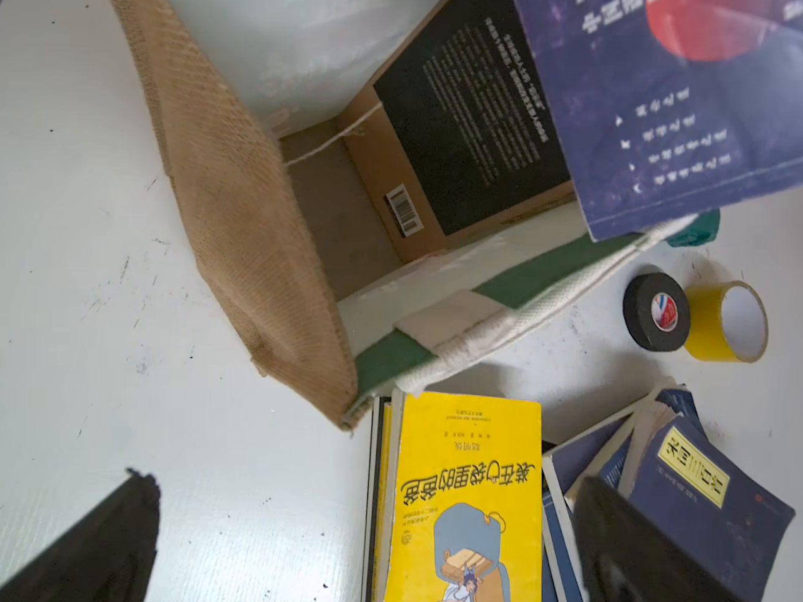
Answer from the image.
The estimated width of the yellow tape roll at (728, 332) is 3.6 inches.
The black tape roll at (653, 298) and the canvas bag at (225, 168) are 20.2 inches apart.
